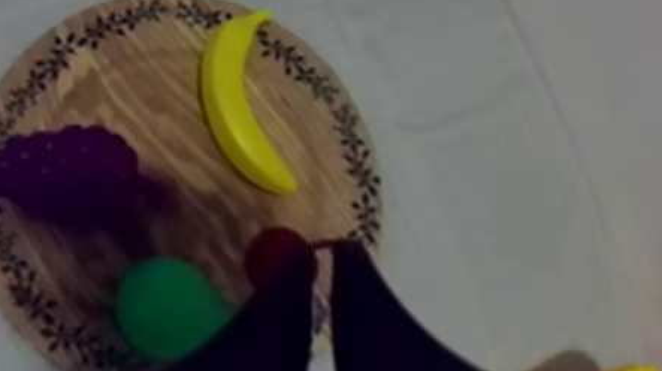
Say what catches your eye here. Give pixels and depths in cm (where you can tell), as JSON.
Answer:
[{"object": "small red fruit", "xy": [275, 253]}, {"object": "banana", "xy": [238, 103], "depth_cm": 40.2}]

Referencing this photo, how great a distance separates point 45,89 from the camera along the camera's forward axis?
0.38m

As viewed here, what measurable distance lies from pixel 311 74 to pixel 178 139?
11.9cm

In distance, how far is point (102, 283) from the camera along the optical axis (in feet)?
1.21

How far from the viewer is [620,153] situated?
0.53 meters

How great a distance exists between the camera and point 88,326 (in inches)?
13.89

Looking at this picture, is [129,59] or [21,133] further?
[129,59]

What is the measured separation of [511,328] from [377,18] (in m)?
0.30

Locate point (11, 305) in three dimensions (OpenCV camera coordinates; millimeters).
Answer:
(-211, 82, 337)

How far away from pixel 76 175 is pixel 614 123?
1.596 feet

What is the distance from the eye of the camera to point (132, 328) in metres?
0.33

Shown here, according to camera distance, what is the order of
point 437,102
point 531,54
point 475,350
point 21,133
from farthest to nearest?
1. point 531,54
2. point 437,102
3. point 475,350
4. point 21,133

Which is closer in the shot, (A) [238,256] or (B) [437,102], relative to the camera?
(A) [238,256]

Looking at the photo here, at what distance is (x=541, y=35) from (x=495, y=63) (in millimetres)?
73

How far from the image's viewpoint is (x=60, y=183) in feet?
1.10

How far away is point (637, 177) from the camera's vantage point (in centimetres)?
52.4

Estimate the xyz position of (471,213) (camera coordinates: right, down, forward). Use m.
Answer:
(0.122, 0.025, 0.496)

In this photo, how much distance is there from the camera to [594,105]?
21.42 inches
